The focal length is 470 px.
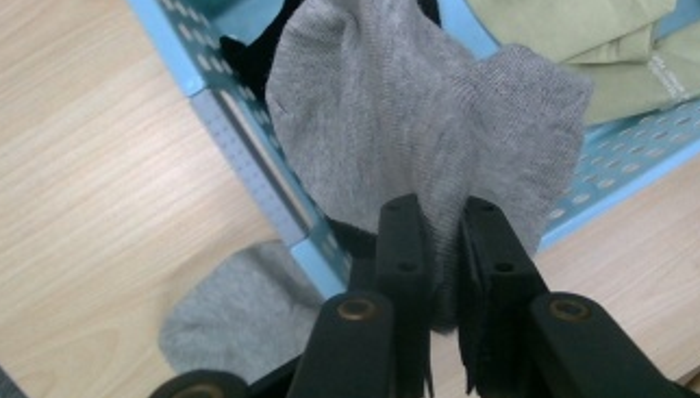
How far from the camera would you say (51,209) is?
0.30m

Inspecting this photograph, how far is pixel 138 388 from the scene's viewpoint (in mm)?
319

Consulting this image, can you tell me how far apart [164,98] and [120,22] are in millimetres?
48

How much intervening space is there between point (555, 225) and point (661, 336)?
0.18 metres

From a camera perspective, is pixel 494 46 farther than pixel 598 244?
No

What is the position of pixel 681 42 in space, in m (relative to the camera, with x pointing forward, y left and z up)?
(0.267, -0.200, 0.094)

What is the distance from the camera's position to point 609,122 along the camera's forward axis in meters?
0.29

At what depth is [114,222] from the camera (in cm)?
30.1

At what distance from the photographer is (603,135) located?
286 mm

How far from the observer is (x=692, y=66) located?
25.0cm

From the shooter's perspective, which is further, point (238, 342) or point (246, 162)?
point (238, 342)

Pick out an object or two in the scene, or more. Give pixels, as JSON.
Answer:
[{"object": "grey sock", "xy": [420, 129]}]

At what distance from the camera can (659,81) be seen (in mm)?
257

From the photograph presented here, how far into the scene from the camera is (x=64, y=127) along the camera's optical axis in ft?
0.96

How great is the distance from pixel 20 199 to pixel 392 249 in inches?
11.60

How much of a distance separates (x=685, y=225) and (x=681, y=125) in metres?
0.11

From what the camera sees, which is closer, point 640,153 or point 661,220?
point 640,153

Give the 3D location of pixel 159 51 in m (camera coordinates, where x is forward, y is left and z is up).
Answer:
(0.208, 0.080, 0.063)
